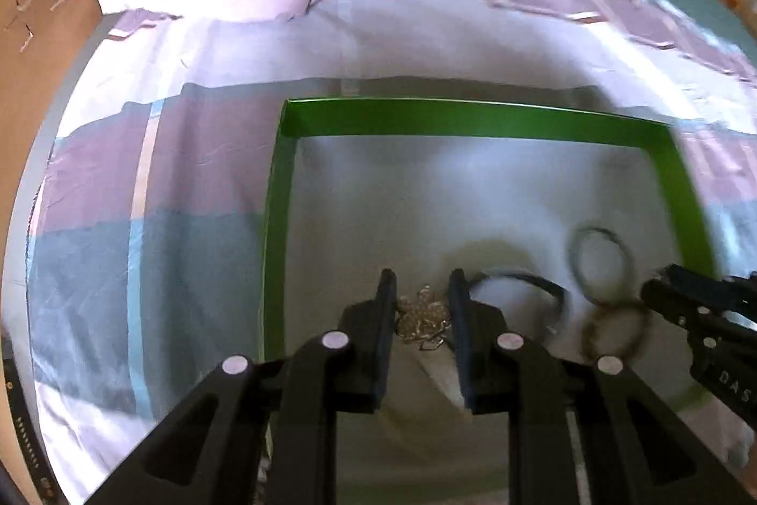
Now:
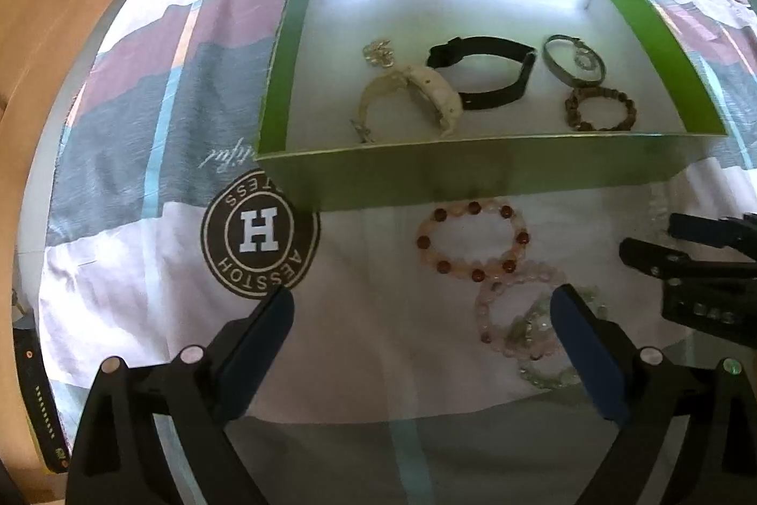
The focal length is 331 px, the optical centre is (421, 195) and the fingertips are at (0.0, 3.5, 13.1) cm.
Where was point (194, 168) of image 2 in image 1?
[183, 388]
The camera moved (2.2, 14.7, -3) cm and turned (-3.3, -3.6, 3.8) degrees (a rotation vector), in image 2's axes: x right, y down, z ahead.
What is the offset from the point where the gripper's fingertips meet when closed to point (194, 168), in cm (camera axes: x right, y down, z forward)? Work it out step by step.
Same point in image 1: (183, 388)
Lens distortion: too large to triangulate
Estimated depth ≈ 19.1 cm
Right of the camera ≈ -15.8 cm
Down from the camera ≈ -1.9 cm
From the fingertips = (right, down, depth) - fingertips = (-15.8, -1.9, 19.1) - (0.0, 3.5, 13.1) = (-15.8, -5.4, 6.0) cm
If I closed now, would that point be between the fingertips? no
